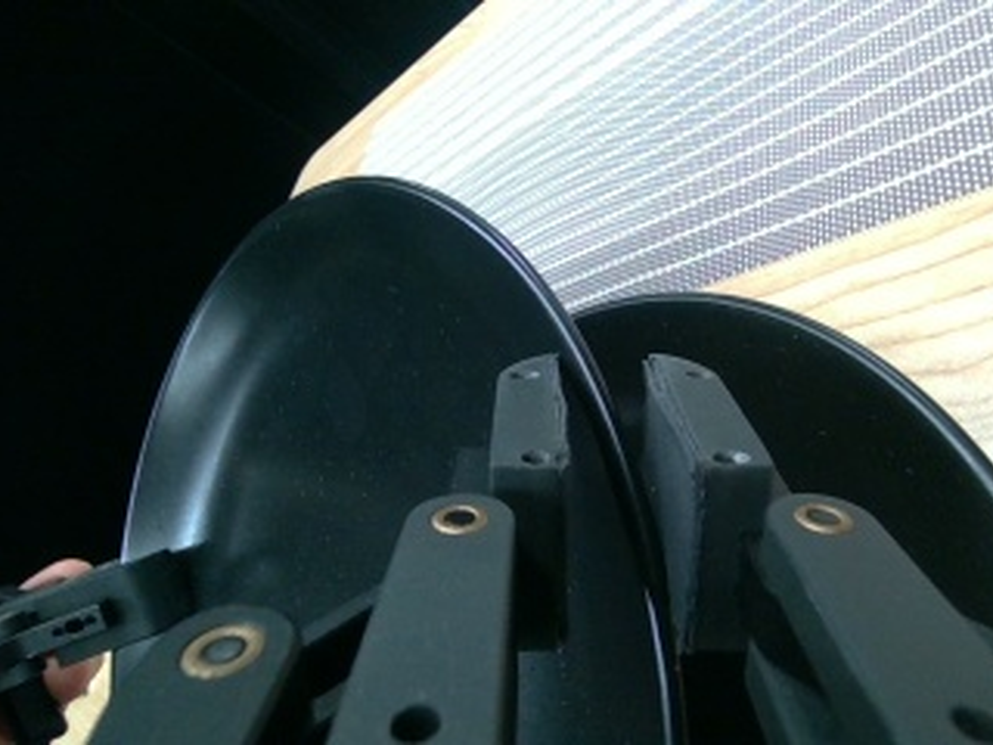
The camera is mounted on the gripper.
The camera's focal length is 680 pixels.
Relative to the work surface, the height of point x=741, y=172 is 0.0 cm.
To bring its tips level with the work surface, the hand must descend 7.6 cm.
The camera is 15.1 cm above the work surface.
